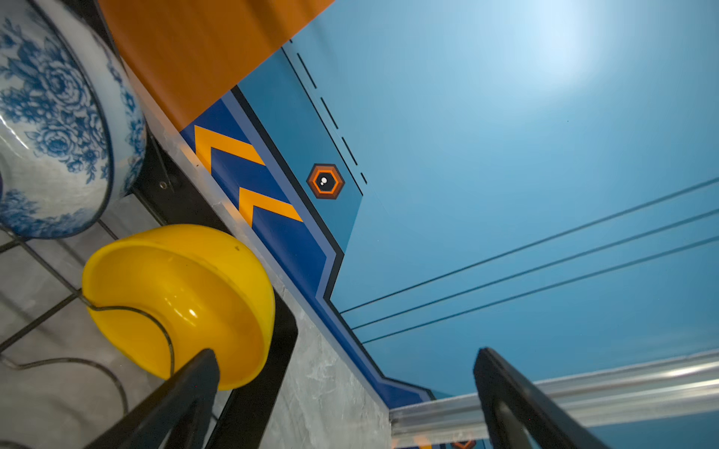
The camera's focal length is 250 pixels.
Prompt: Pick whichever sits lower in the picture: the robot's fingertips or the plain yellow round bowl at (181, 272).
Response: The robot's fingertips.

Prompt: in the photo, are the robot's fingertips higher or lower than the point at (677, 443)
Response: Higher.

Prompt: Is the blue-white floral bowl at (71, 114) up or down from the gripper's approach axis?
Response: Up.

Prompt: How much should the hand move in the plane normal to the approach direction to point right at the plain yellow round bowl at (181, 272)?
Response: 11.3 centimetres left and 2.1 centimetres down.

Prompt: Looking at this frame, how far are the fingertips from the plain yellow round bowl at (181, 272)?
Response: Roughly 13.8 centimetres.

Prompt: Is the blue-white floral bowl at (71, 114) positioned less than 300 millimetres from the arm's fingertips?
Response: Yes

